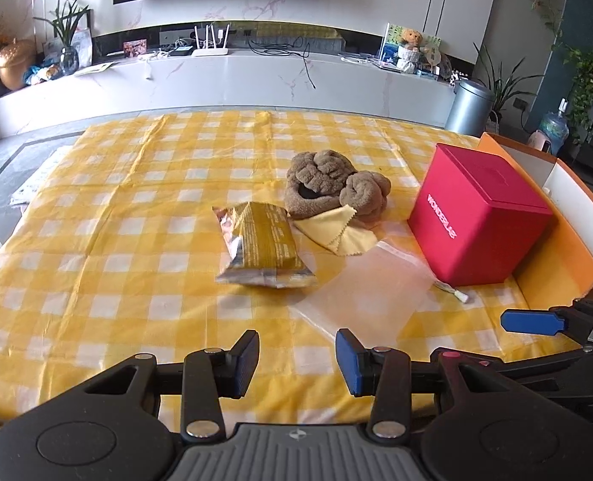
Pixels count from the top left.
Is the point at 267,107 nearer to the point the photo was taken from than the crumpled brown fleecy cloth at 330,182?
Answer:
No.
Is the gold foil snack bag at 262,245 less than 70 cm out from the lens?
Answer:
Yes.
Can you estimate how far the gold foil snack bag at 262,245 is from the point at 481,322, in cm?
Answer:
~24.7 cm.
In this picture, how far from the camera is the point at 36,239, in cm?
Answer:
~30.8 cm.
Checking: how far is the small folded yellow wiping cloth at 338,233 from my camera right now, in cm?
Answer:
~36.1 cm.
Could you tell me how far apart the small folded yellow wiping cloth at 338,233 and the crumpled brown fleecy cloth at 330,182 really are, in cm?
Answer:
~6.4 cm.
